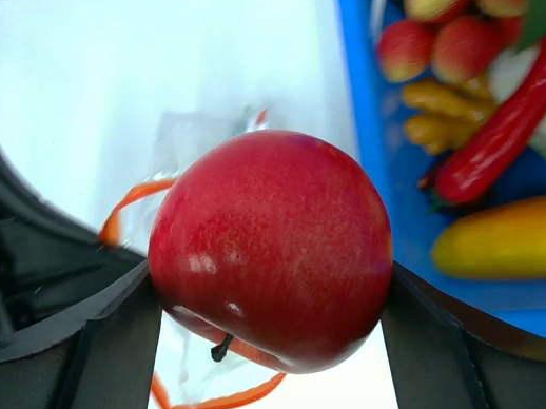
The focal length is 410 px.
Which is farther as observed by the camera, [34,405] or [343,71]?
[343,71]

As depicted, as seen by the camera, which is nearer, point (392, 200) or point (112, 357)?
point (112, 357)

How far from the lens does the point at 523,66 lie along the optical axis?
264 mm

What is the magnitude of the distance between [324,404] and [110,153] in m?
0.40

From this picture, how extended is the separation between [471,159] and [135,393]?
0.24 m

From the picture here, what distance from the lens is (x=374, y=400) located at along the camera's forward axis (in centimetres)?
35.5

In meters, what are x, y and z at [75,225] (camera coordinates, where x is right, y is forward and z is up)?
(-0.108, 0.226, -0.011)

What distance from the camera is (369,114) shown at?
264 mm

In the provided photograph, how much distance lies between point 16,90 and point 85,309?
70.6 centimetres

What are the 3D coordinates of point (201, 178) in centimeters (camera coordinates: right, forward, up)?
(-1.9, 11.4, 0.7)

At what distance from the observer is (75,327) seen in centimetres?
8.5

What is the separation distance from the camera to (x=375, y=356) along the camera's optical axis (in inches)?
14.12

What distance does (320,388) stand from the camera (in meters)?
0.38

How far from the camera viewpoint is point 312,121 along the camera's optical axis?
41.4cm

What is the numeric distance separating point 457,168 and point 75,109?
1.707 ft

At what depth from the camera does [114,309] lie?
3.81 inches

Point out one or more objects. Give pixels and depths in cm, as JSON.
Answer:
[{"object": "red pepper", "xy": [510, 106], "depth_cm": 25.0}, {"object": "red apple", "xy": [272, 248], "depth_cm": 10.0}]

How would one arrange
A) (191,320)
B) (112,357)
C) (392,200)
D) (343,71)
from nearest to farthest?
(112,357) → (191,320) → (392,200) → (343,71)
